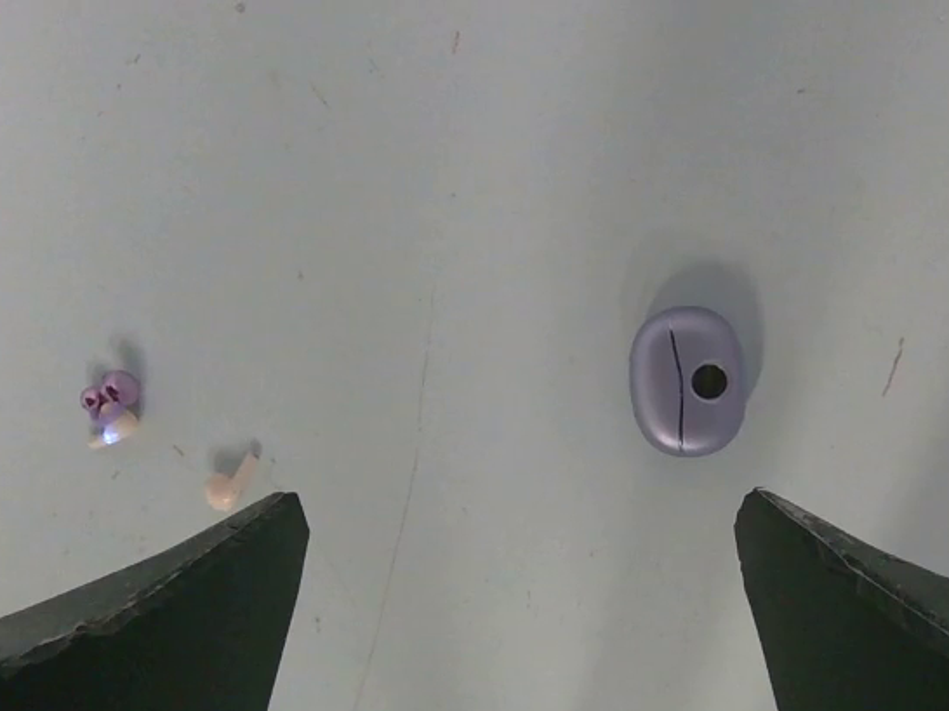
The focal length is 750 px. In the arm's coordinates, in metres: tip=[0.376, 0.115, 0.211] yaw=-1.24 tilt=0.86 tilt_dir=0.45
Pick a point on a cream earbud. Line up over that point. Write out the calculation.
Cream earbud: at (221, 487)
Spot straight below the gripper: (580, 442)
Gap right in the image ≈ -0.173 m
Gap up in the image ≈ -0.022 m
Image right, in the arm's axes = (cos(yaw), sin(yaw)) = (cos(-1.24), sin(-1.24)) = (0.325, -0.946)
Image up, in the arm's axes = (-sin(yaw), cos(yaw)) = (0.946, 0.325)
Move = gap right × image right + gap up × image up = -0.173 × (0.325, -0.946) + (-0.022) × (0.946, 0.325) = (-0.077, 0.157) m
New position = tip + move = (0.376, 0.115) + (-0.077, 0.157) = (0.299, 0.272) m
Distance to move = √((-0.077)² + 0.157²) = 0.175 m
Already lined up (within 0.02 m)? 0.175 ≥ 0.02, so no
